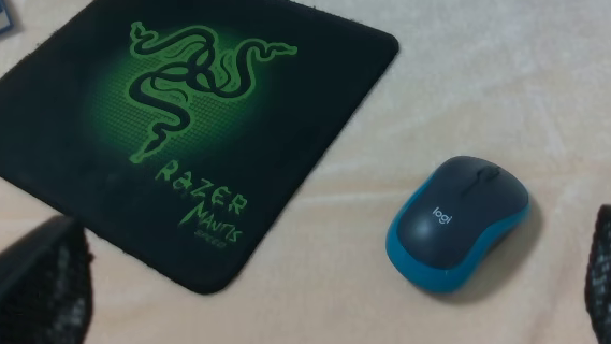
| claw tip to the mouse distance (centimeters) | 27 |
